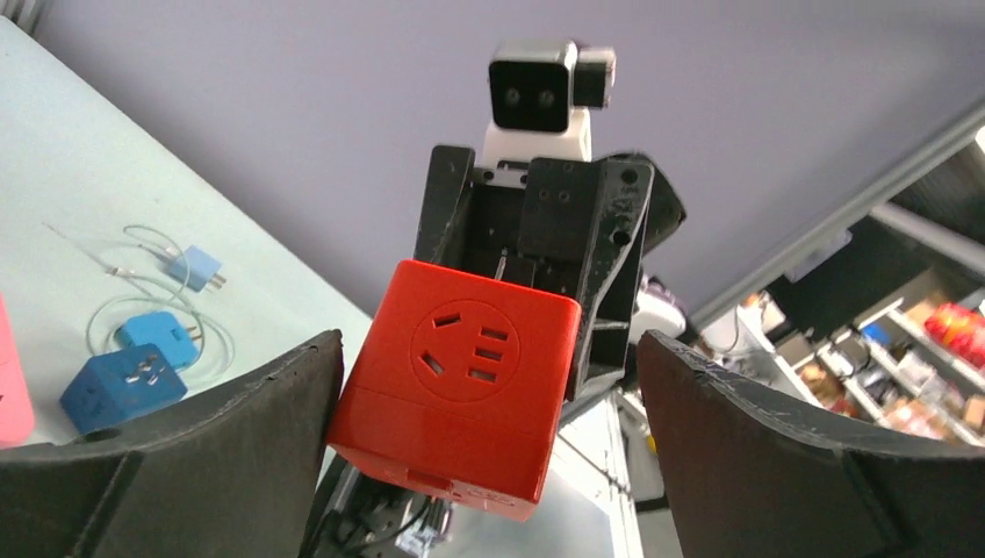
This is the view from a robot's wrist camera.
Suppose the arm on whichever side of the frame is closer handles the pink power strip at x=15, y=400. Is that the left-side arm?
yes
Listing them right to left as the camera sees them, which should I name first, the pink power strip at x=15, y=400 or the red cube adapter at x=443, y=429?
the red cube adapter
